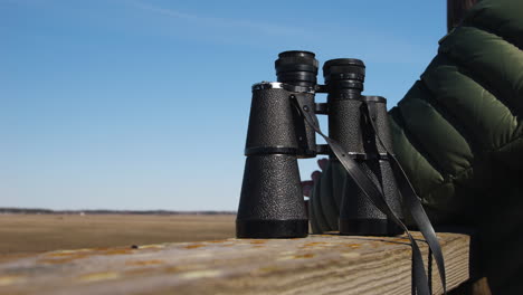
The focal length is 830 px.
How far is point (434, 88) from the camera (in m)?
0.902
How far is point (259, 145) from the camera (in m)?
0.731
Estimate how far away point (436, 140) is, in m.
0.874
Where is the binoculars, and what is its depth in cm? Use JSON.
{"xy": [298, 141], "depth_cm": 76.4}
